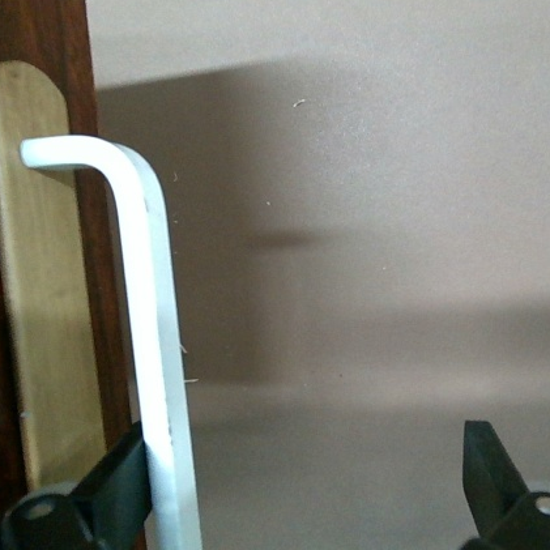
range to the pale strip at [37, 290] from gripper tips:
0.093 metres
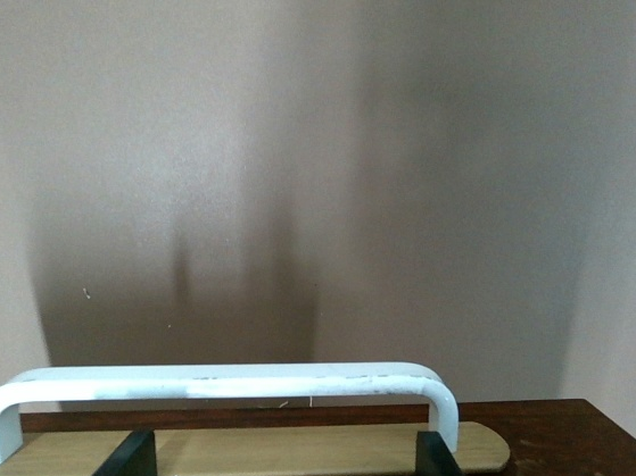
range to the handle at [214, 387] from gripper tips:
0.036 metres
